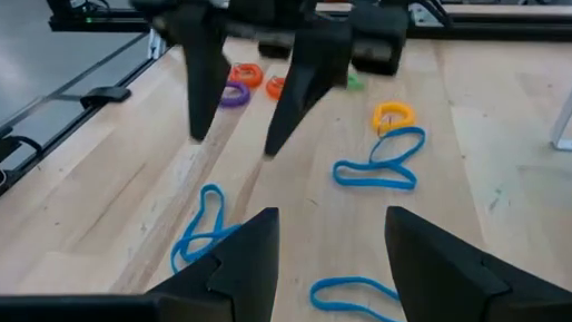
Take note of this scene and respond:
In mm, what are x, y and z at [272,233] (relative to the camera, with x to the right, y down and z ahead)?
(-3, 17, 87)

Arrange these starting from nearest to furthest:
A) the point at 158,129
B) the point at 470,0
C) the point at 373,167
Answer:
the point at 373,167, the point at 158,129, the point at 470,0

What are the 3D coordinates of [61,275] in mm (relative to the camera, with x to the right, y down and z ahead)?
(-164, 84, 267)

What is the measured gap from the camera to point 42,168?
367mm

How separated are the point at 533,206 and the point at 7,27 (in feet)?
14.44

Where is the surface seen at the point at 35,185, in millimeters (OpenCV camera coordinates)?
(-240, 23, 348)

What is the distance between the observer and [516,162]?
1.075 ft

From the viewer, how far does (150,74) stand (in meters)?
0.53

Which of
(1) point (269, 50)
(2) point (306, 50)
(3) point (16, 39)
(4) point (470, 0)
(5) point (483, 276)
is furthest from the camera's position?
(3) point (16, 39)

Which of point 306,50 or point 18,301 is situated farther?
point 306,50

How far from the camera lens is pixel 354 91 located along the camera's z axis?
44.7cm

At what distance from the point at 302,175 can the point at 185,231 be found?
11.3 centimetres

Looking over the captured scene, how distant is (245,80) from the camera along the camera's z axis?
47.5 cm

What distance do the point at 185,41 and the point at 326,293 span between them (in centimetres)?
18.9

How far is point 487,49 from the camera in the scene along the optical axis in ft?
1.71

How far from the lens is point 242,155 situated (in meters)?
0.36

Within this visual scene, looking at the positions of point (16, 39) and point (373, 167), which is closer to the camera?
point (373, 167)

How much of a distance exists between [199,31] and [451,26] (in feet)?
1.53

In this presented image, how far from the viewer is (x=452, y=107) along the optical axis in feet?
1.33

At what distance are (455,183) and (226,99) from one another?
272 mm

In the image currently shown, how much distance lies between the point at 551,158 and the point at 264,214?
342 millimetres

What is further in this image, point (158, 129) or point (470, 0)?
point (470, 0)

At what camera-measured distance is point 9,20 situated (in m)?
3.56
